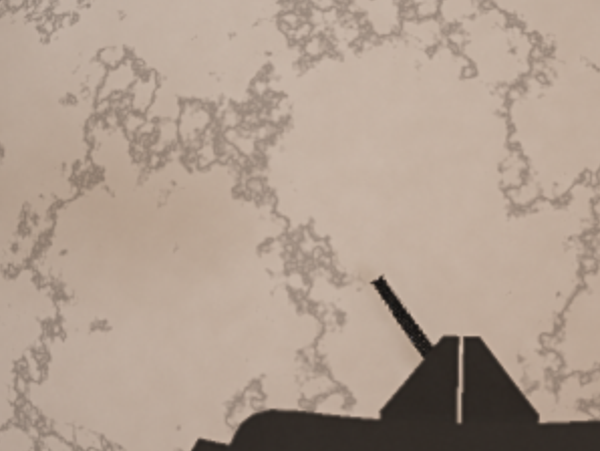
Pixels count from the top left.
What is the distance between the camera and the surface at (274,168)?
About 0.250 m from the camera.
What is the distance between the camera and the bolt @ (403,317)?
About 0.224 m from the camera.
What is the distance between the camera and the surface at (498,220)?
About 0.231 m from the camera.
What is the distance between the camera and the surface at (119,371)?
About 0.250 m from the camera.
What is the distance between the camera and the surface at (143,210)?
About 0.257 m from the camera.
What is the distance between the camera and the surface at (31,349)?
About 0.258 m from the camera.
